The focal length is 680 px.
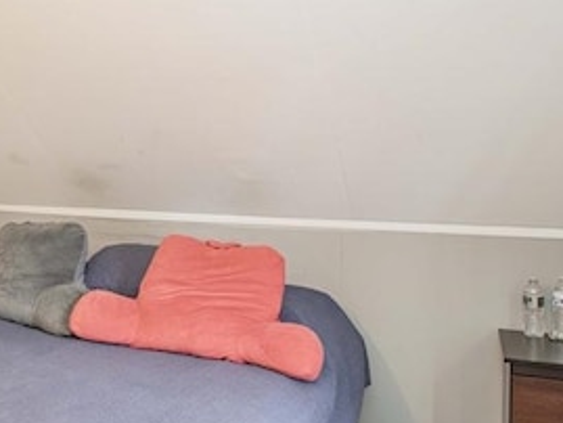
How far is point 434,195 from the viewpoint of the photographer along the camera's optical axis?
2707mm

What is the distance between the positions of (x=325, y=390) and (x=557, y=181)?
108 centimetres

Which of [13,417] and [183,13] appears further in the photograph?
[183,13]

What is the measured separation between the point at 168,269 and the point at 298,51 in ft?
3.05

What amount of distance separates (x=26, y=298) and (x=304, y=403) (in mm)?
1179

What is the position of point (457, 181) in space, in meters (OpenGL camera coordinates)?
(0.60, 0.12, -2.62)

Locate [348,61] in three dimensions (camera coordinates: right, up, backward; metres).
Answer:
(0.20, 0.48, -2.23)

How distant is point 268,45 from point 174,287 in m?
0.93

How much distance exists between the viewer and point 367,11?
2.06 metres

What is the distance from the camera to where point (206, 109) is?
253 centimetres

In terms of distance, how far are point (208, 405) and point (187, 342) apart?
51 cm

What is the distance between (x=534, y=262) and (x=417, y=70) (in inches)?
37.6

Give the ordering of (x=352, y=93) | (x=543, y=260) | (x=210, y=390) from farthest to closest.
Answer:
(x=543, y=260) → (x=352, y=93) → (x=210, y=390)

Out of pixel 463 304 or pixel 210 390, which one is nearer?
pixel 210 390

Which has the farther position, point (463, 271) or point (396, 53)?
point (463, 271)

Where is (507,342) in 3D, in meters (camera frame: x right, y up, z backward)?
(0.74, -0.44, -2.61)

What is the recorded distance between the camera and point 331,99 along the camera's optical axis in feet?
7.79

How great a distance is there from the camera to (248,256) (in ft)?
8.34

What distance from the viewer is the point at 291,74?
7.56ft

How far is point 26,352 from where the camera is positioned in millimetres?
2165

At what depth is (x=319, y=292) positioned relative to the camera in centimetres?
285

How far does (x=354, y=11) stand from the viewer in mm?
2060

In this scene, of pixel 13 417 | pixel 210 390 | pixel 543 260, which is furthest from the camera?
pixel 543 260
